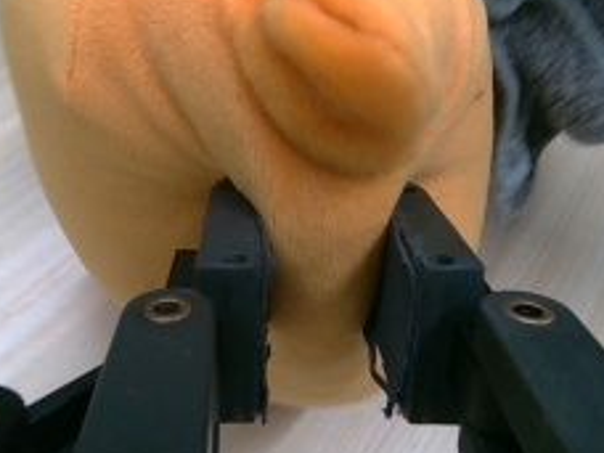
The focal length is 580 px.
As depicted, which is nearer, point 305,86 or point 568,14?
point 305,86

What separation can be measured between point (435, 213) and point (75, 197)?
70 millimetres

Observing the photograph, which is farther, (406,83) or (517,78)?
(517,78)

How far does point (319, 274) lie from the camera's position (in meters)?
0.093

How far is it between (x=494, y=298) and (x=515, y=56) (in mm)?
110

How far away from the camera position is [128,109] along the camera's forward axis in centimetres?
8.8

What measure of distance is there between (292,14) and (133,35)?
0.085 feet

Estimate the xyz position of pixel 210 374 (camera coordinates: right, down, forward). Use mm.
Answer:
(-10, 16, 62)

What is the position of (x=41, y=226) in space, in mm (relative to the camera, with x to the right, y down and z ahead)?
(-98, 0, 210)

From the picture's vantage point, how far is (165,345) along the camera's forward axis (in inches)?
2.58

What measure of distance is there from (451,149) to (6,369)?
0.502 feet

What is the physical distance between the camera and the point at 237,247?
8.1 centimetres

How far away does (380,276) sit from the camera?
0.096 meters

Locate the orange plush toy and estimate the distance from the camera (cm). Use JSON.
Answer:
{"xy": [234, 62], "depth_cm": 8.1}

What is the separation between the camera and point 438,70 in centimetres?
8.1

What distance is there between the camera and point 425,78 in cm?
7.8

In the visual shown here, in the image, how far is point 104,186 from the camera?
0.105 metres

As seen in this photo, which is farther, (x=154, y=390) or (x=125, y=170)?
(x=125, y=170)
